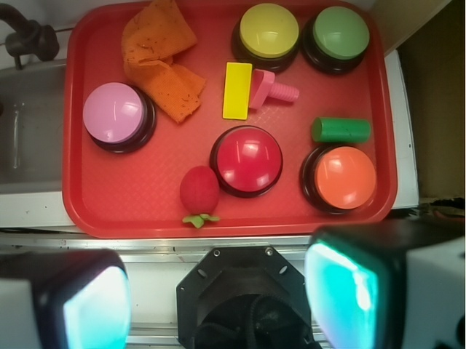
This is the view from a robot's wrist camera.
If a banner gradually covered the image from the bottom up, which of the cylinder near x=338, y=130 or the green button near x=340, y=33 would be hidden first?
the cylinder
Should the operator aim the camera further right or left to frame the cylinder near x=338, y=130 in the middle?
right
